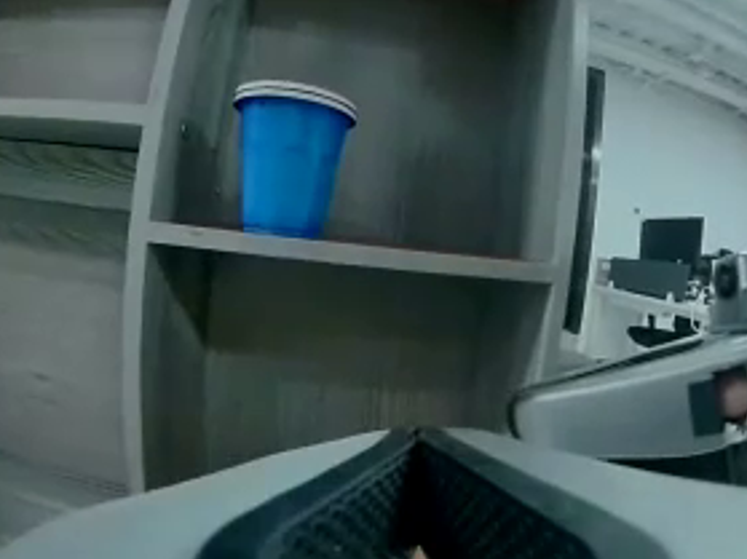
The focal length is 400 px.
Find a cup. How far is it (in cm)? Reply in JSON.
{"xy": [293, 156], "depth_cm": 21.8}
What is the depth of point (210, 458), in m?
0.35
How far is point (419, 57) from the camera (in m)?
0.36
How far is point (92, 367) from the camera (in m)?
0.32
